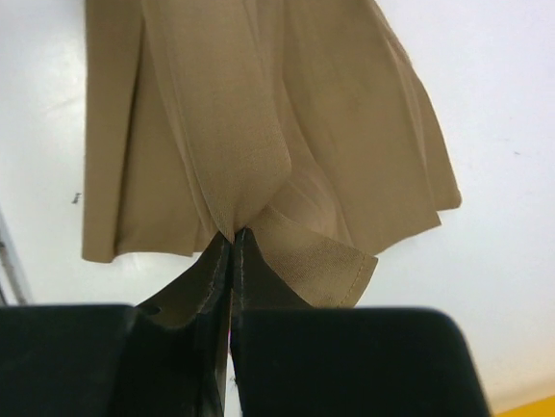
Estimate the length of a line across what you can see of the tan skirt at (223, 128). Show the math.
True size ≈ 33.4 cm
Endpoints: (86, 126), (439, 132)
Size in the image = √((439 - 86)² + (132 - 126)²) = 353 px
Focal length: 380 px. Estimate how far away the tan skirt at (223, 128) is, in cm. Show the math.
Distance from the camera = focal length · true size / size in the image = 380 · 33.4 / 353 = 36.0 cm
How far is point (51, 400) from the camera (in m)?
0.029
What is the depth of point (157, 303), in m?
0.078
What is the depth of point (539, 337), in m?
0.416
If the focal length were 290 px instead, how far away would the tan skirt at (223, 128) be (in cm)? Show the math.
Distance from the camera = focal length · true size / size in the image = 290 · 33.4 / 353 = 27.4 cm
